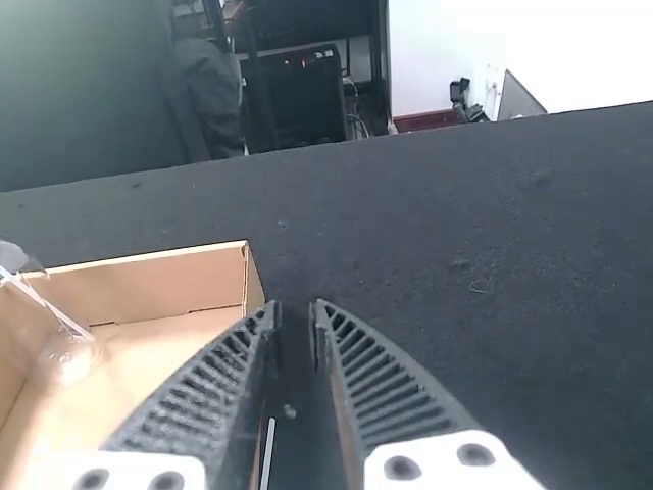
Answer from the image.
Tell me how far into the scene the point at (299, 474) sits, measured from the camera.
approx. 21.5 centimeters

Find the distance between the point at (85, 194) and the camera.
approx. 40.5 centimeters

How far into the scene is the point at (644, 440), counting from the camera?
approx. 20.1 centimeters

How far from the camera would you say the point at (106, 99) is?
approx. 63.7 centimeters

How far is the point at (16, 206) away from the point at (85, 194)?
approx. 6.3 centimeters

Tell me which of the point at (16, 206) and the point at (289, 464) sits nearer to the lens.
the point at (289, 464)

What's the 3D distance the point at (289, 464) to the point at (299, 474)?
approx. 0.6 centimeters

